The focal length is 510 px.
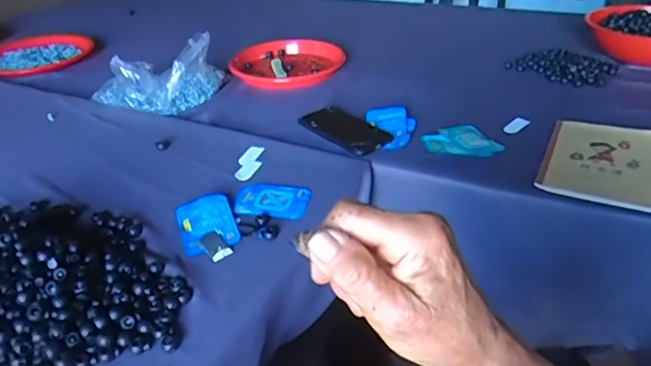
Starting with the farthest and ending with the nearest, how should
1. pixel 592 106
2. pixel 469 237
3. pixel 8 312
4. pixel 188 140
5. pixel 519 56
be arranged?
pixel 519 56, pixel 592 106, pixel 188 140, pixel 469 237, pixel 8 312

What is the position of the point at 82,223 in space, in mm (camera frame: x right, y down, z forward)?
(-293, 49, 615)

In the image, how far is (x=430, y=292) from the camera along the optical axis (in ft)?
0.78

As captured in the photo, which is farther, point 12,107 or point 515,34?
point 515,34

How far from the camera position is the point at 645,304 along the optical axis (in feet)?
2.36

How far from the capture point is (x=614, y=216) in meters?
0.63

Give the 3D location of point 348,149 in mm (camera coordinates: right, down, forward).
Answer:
(34, -50, 745)

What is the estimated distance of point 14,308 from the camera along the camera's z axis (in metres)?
0.47

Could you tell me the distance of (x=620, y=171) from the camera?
68.4 cm

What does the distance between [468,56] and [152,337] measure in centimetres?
83.4

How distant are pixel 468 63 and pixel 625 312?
21.70 inches

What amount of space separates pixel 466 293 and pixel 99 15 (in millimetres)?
1558

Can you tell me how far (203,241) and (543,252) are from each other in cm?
45.2

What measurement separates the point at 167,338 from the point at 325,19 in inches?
39.01

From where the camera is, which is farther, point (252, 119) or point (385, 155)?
point (252, 119)

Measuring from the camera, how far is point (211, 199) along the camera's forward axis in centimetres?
64.6

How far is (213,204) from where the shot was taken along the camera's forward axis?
640 millimetres

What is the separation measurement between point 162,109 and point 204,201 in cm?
31.5

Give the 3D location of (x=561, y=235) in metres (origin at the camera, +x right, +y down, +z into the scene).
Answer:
(0.312, 0.070, 0.675)

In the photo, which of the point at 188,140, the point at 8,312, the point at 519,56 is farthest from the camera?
the point at 519,56

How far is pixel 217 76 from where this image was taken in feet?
3.23

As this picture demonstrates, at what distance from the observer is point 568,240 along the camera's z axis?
0.69 m

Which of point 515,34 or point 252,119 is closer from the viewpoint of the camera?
point 252,119
